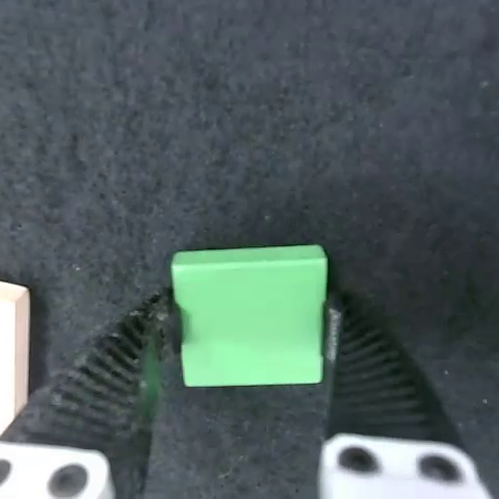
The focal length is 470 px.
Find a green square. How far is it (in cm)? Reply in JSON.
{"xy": [250, 304], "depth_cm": 11.3}
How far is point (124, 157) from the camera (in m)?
0.108
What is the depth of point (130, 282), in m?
0.121
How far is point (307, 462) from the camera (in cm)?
14.2
